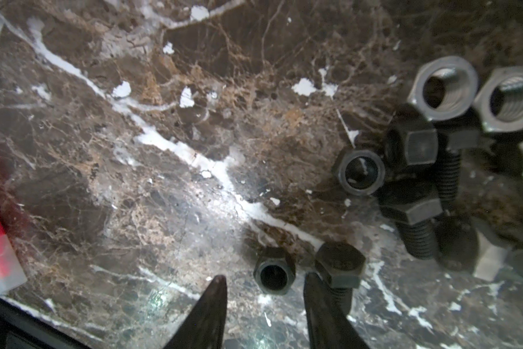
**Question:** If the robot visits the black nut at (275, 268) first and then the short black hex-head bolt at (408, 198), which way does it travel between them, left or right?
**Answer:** right

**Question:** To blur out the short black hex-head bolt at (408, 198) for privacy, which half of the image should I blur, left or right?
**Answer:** right

